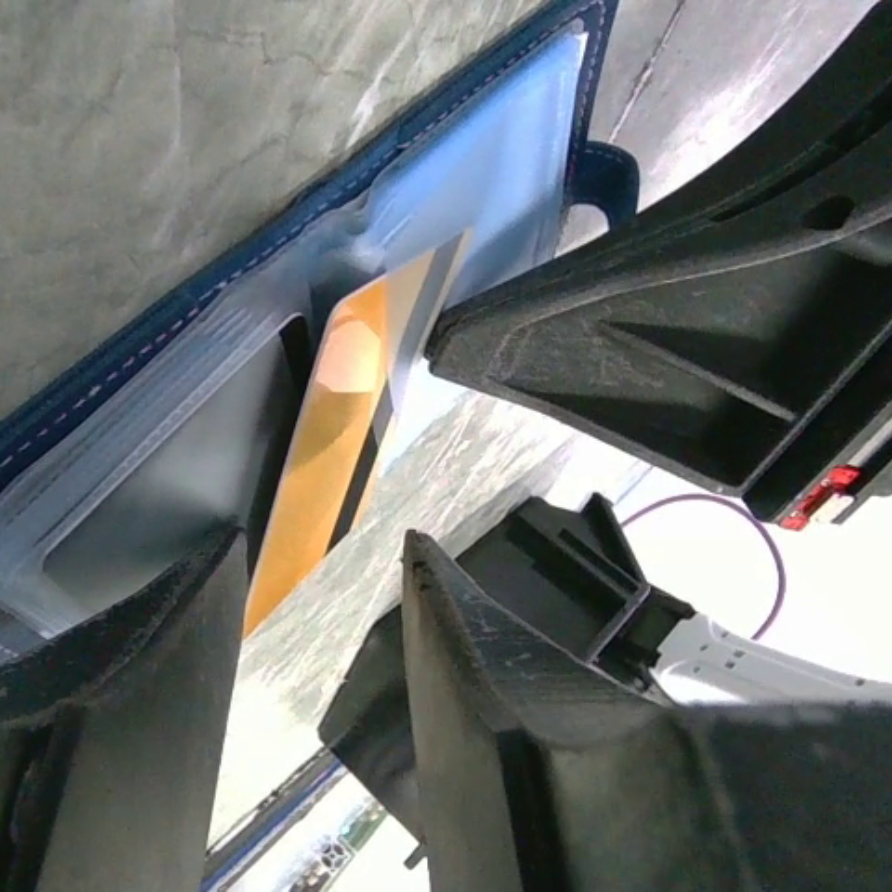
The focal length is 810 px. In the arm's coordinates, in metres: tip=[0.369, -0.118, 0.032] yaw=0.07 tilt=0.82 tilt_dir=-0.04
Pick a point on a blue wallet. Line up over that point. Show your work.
Blue wallet: at (482, 162)
Spot straight below the gripper: (267, 500)
Error right in the picture ~ 0.060 m
Error up in the picture ~ 0.044 m
Picture right, in the arm's axes = (cos(yaw), sin(yaw)) = (cos(0.07), sin(0.07)) = (0.998, 0.070)
Picture up, in the arm's axes = (-sin(yaw), cos(yaw)) = (-0.070, 0.998)
Move = error right * picture right + error up * picture up = 0.060 * (0.998, 0.070) + 0.044 * (-0.070, 0.998) = (0.057, 0.048) m
New position = tip + move = (0.369, -0.118) + (0.057, 0.048) = (0.426, -0.070) m
Length of the move = sqrt(0.057**2 + 0.048**2) = 0.075 m
Already lined up (within 0.02 m)? 0.075 >= 0.02, so no
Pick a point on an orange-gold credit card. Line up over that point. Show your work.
Orange-gold credit card: at (383, 316)
Spot straight below the gripper: (267, 500)
Error right in the picture ~ 0.034 m
Error up in the picture ~ 0.025 m
Picture right, in the arm's axes = (cos(yaw), sin(yaw)) = (cos(0.07), sin(0.07)) = (0.998, 0.070)
Picture up, in the arm's axes = (-sin(yaw), cos(yaw)) = (-0.070, 0.998)
Move = error right * picture right + error up * picture up = 0.034 * (0.998, 0.070) + 0.025 * (-0.070, 0.998) = (0.032, 0.027) m
New position = tip + move = (0.369, -0.118) + (0.032, 0.027) = (0.401, -0.091) m
Length of the move = sqrt(0.032**2 + 0.027**2) = 0.042 m
Already lined up (within 0.02 m)? 0.042 >= 0.02, so no
